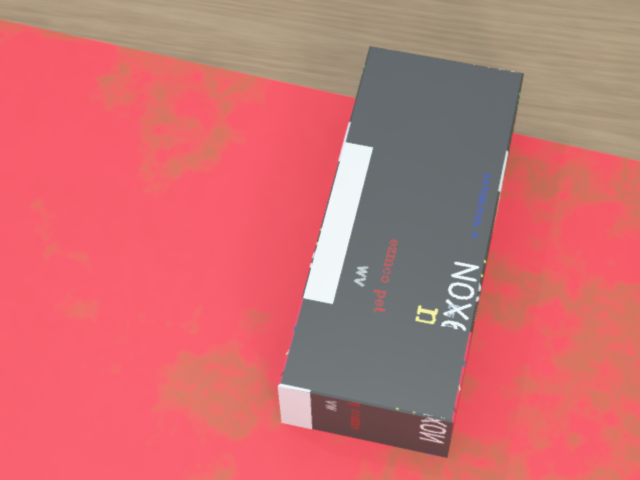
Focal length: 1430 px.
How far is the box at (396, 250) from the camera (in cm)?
61.5
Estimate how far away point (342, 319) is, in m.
0.555
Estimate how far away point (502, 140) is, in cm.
59.5
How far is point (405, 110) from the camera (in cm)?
60.3
